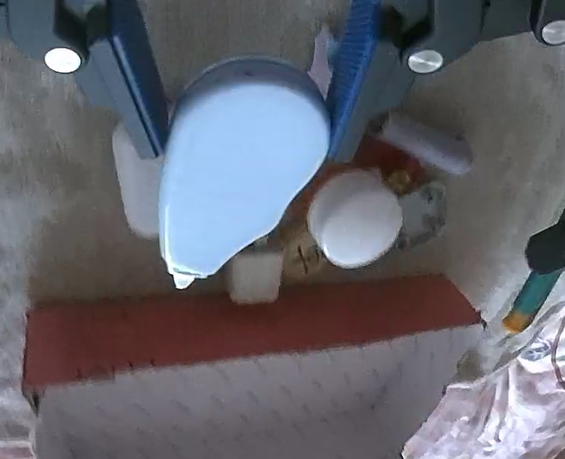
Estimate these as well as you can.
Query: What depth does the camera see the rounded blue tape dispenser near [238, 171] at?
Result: about 11.7 centimeters
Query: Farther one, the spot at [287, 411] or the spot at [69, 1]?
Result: the spot at [287, 411]
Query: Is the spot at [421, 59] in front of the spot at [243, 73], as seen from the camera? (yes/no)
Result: yes
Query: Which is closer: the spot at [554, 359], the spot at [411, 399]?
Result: the spot at [411, 399]
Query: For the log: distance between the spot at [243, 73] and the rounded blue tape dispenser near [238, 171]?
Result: about 2.7 centimeters
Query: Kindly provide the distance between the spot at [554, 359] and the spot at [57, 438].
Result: about 60.3 centimeters
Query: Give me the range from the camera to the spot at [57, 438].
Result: about 26.1 centimeters
